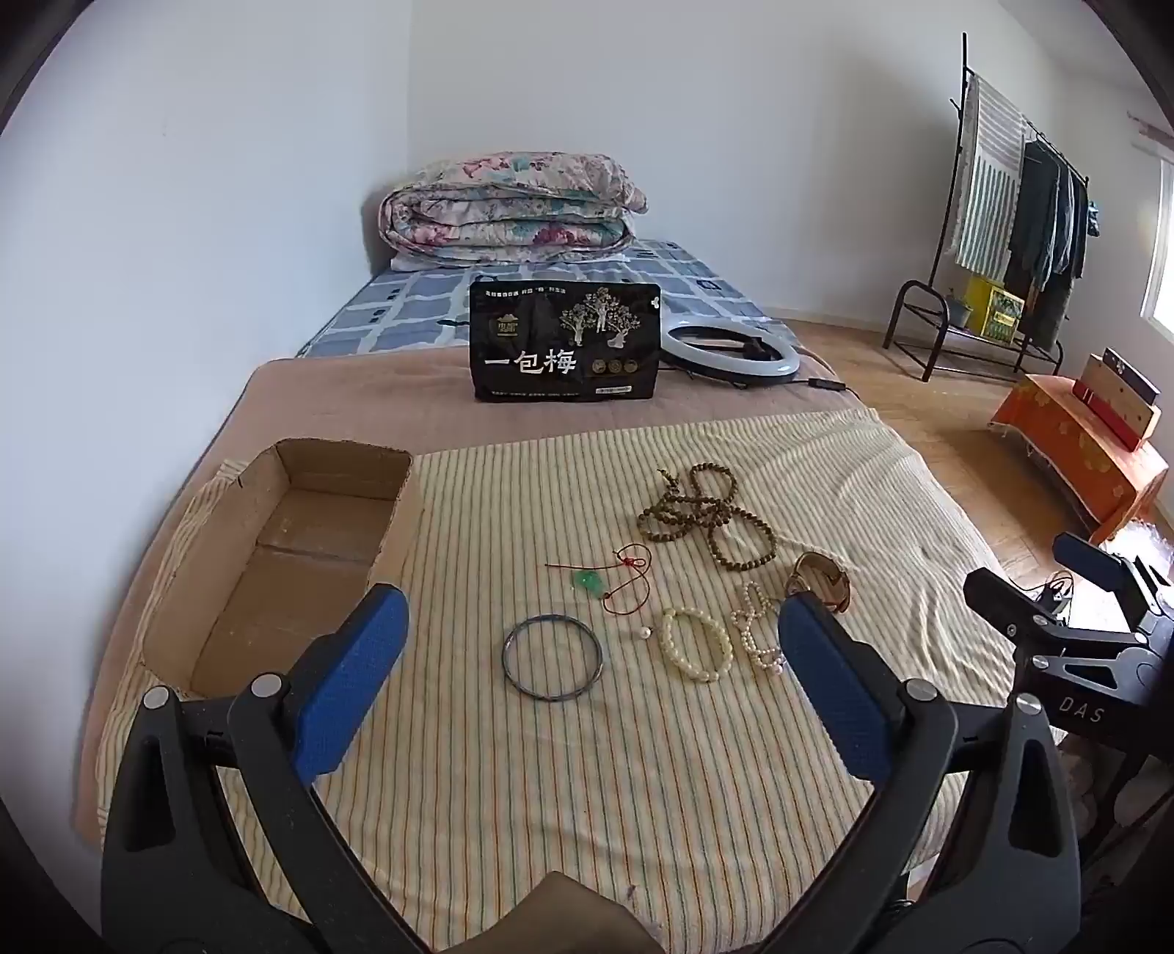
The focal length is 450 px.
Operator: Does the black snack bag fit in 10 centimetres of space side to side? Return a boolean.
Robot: false
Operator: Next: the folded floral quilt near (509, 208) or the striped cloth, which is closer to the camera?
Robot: the striped cloth
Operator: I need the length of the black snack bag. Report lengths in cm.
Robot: 23.6 centimetres
